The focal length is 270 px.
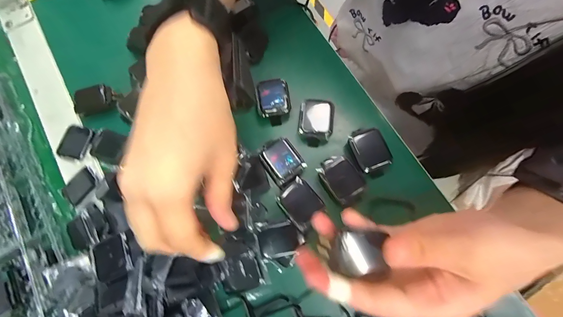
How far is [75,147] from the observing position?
0.304m

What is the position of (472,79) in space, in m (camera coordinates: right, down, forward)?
(0.163, -0.067, 0.230)

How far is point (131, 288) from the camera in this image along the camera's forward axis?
0.243 m

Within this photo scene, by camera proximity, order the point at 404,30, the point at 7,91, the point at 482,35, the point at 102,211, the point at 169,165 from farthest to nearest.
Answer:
the point at 7,91, the point at 102,211, the point at 404,30, the point at 482,35, the point at 169,165

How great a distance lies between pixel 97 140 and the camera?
30.3 centimetres

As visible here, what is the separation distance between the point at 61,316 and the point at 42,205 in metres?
0.124

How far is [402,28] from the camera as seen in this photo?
0.247 meters

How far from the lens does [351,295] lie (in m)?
0.161

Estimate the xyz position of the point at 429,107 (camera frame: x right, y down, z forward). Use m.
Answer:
(0.175, -0.060, 0.319)

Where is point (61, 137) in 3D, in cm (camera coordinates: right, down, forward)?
(-25.0, -2.3, 30.6)

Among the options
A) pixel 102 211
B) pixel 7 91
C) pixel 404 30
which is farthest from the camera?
pixel 7 91

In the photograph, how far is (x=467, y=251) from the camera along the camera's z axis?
155mm

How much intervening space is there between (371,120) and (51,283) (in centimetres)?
36.3

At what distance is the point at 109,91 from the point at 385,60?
320 mm

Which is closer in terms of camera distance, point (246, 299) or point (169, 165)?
point (169, 165)

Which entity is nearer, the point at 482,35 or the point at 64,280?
the point at 482,35

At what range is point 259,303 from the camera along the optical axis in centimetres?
25.7

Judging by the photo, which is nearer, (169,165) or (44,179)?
(169,165)

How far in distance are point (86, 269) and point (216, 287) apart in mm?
126

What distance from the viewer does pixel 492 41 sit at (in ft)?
0.668

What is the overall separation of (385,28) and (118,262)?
0.348 metres

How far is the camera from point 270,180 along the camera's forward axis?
282mm

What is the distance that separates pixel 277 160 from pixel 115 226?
17.9cm
